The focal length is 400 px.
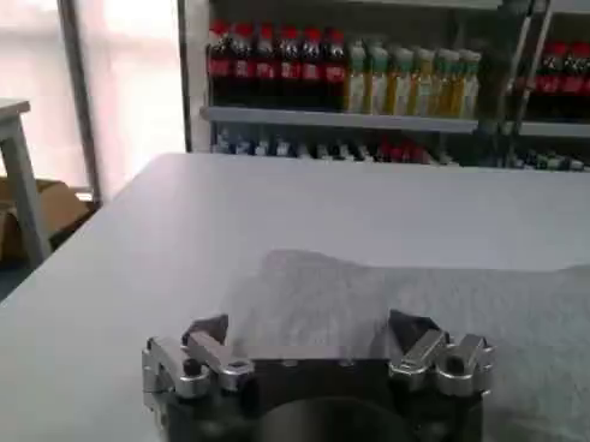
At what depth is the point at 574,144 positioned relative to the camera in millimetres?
1510

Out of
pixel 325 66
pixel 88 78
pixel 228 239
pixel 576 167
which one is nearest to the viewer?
pixel 228 239

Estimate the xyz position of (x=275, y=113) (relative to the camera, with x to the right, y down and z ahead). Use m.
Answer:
(-0.061, -0.335, 1.240)

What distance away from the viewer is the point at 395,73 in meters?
1.251

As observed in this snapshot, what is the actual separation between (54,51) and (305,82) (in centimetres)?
127.3

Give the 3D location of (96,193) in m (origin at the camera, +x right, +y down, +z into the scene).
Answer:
(-1.029, -0.140, 2.032)

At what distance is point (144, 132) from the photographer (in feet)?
6.290

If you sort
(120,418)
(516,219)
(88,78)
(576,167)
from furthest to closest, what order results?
(88,78) > (576,167) > (516,219) > (120,418)

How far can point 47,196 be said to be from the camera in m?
1.721

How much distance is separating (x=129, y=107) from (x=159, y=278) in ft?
5.961

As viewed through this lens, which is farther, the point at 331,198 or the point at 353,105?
the point at 353,105

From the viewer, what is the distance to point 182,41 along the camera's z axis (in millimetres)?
1081

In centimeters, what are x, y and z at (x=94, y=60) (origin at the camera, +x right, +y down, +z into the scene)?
(-90.8, -72.5, 177.2)

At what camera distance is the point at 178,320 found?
243mm

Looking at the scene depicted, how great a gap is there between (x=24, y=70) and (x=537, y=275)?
7.171 ft

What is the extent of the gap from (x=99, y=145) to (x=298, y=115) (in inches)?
47.29

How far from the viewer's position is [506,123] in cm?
119.0

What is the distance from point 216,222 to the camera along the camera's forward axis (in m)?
0.370

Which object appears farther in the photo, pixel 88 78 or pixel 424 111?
pixel 88 78

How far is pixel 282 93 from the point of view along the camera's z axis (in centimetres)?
127.2

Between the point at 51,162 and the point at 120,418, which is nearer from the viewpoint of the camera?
the point at 120,418

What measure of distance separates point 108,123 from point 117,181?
11.85 inches

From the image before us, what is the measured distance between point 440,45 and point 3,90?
1.951 metres
